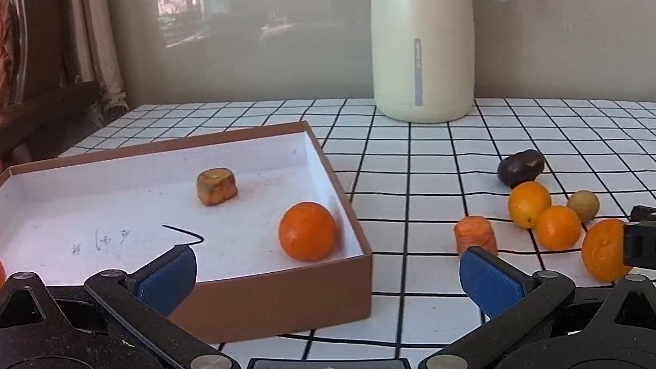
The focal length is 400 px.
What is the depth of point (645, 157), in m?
0.33
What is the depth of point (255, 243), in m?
0.28
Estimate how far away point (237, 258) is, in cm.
26.3
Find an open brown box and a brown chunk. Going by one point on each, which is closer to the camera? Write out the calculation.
Open brown box: at (276, 311), depth ≈ 19.2 cm
Brown chunk: at (217, 187), depth ≈ 31.9 cm
Compare the depths: 19.2 < 31.9
Closer to the camera: open brown box
